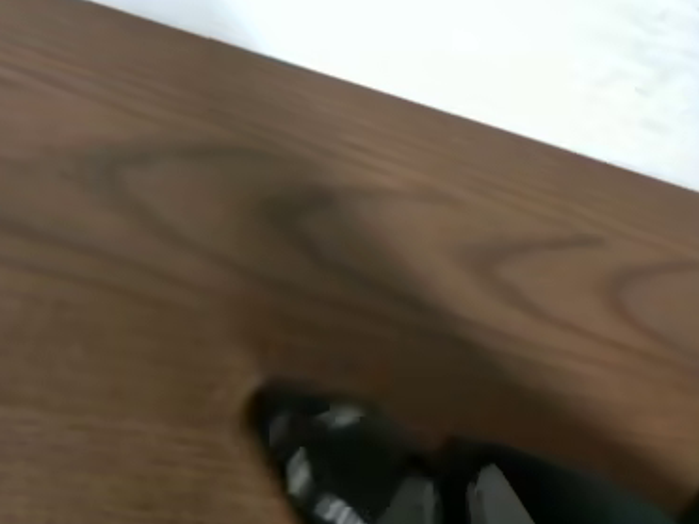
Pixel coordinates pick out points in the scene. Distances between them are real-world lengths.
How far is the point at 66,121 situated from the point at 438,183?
0.191 metres

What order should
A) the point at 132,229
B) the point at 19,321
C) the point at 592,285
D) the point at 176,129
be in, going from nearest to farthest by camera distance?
the point at 19,321
the point at 132,229
the point at 176,129
the point at 592,285

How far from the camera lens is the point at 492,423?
304mm

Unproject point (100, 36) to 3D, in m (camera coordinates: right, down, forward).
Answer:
(-0.125, -0.116, 0.342)

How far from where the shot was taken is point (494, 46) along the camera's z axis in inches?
13.22

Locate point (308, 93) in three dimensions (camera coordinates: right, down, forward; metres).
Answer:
(-0.022, -0.097, 0.365)

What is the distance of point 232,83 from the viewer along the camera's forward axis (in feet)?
1.157

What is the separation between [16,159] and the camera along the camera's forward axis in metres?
0.301

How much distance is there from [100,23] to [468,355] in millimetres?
258

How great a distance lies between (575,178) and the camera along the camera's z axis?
399mm

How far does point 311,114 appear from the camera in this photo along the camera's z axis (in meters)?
0.359

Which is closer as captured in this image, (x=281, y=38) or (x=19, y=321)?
(x=19, y=321)

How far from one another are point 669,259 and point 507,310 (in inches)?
5.70

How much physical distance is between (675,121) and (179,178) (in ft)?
0.979

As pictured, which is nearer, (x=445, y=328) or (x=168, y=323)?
(x=168, y=323)

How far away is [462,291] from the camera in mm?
334

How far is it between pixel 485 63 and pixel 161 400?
0.804 ft

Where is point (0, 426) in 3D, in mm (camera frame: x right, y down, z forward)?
(-128, 62, 252)

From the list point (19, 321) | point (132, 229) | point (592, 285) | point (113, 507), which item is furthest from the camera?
point (592, 285)

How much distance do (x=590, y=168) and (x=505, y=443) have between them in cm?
21.0

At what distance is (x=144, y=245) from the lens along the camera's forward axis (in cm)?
29.8

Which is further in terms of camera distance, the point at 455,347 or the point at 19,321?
the point at 455,347

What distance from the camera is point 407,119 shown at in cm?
37.8
